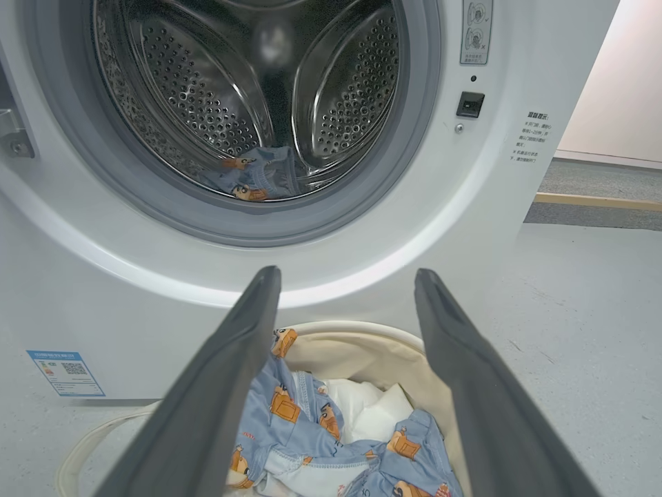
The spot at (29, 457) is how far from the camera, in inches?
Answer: 19.7
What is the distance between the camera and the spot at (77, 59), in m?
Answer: 0.293
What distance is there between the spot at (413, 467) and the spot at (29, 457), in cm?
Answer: 53.9
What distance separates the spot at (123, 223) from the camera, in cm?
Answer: 36.8
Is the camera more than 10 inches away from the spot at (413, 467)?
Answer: yes
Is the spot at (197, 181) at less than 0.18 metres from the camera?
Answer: no
